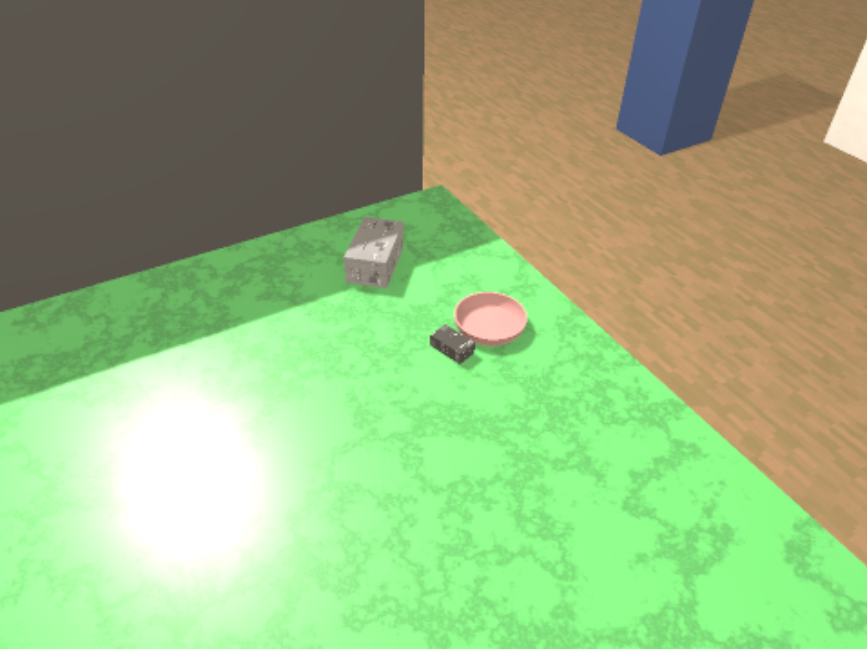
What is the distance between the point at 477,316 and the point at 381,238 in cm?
21.1
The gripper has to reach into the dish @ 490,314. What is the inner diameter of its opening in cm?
10.5
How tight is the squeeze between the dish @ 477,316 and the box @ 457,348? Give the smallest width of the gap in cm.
0.9
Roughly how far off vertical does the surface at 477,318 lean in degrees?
89
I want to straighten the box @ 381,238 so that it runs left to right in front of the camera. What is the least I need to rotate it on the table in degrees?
79
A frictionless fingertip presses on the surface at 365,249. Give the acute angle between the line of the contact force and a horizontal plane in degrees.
89
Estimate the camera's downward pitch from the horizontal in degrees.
42
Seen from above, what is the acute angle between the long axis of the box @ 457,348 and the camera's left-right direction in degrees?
42
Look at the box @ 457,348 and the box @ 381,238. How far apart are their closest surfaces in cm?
14.3
